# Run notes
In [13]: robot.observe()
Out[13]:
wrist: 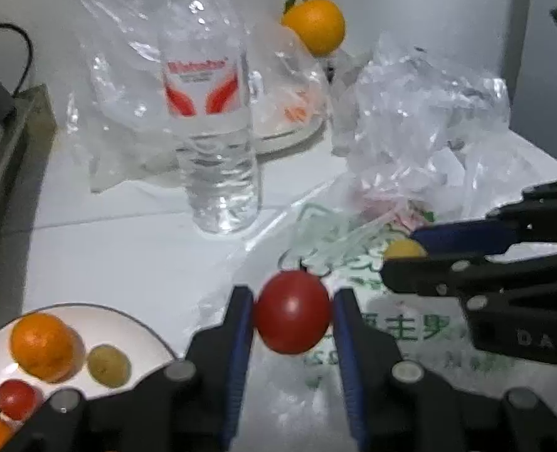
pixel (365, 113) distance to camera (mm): 289
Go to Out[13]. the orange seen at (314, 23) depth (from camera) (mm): 489
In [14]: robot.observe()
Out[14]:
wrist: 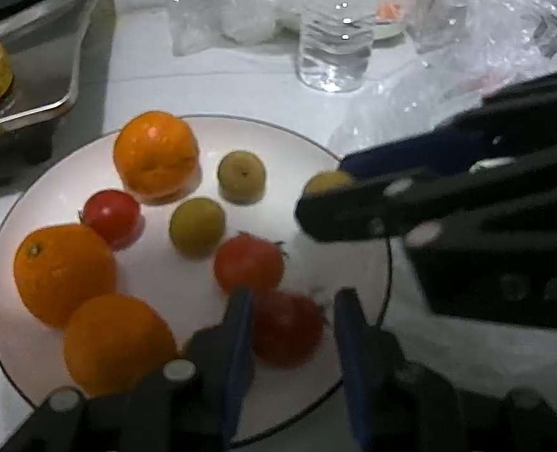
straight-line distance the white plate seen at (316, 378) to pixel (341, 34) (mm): 255
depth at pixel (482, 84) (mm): 266
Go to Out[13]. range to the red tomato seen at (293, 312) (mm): 113
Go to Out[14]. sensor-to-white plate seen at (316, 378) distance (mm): 122
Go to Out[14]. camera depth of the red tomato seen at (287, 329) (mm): 126
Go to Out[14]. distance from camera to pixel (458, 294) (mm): 60
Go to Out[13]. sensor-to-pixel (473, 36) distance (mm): 712
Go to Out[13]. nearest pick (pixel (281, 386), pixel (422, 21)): pixel (281, 386)
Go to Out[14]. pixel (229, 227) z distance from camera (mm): 188
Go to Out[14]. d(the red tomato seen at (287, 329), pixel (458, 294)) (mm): 75
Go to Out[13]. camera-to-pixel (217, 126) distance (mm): 266
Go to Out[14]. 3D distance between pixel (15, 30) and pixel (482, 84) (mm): 376
